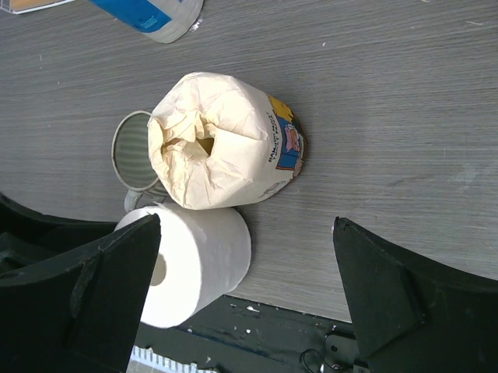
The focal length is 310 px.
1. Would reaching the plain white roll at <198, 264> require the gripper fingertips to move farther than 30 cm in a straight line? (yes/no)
No
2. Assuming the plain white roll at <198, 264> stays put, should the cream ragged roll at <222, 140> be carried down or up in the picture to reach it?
Down
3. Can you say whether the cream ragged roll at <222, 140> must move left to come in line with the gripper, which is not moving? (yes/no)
No
